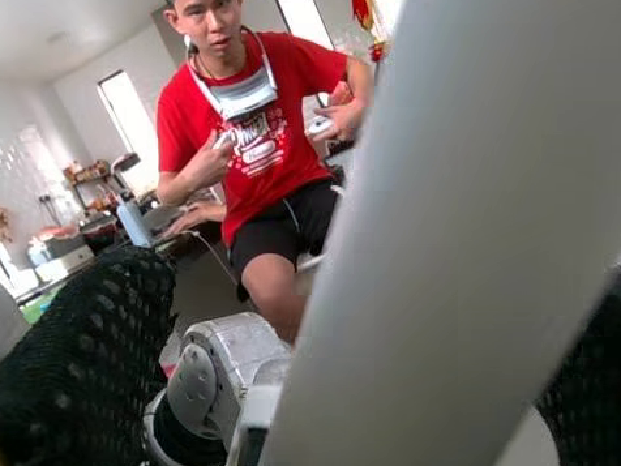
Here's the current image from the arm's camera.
Work out how far the spot at (574, 453) is from the camera's viewpoint. In cm, please.
As far as I can tell, the spot at (574, 453) is 7.4 centimeters from the camera.

The spot at (540, 209) and the spot at (455, 226): distance in cm?
The Euclidean distance from the spot at (540, 209) to the spot at (455, 226) measures 1.0 centimeters.

I want to know how far the spot at (106, 294) is from the camera. In cm, please.
The spot at (106, 294) has a depth from the camera of 7.4 centimeters.

What's the distance from my viewpoint to the spot at (455, 226) in cm?
Along the camera's viewing axis, the spot at (455, 226) is 6.5 centimeters out.

How far away does the spot at (469, 208) sit from the point where this was shot in cm?
As far as I can tell, the spot at (469, 208) is 6.3 centimeters from the camera.

So how far away from us is the spot at (512, 242) in this picture in cm?
The spot at (512, 242) lies at roughly 6.3 centimeters from the camera.

what is distance of the spot at (616, 15) to the camera
In cm, please.
The spot at (616, 15) is at a depth of 5.4 centimeters.

